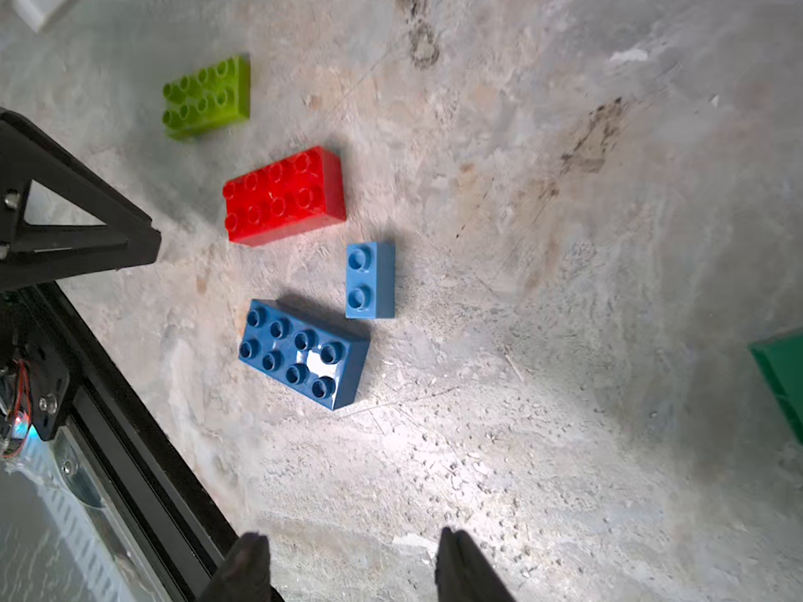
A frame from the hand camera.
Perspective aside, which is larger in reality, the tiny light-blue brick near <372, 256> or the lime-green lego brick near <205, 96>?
lime-green lego brick
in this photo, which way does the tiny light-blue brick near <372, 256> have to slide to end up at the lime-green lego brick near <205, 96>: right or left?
left
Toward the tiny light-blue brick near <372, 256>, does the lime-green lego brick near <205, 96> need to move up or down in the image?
down
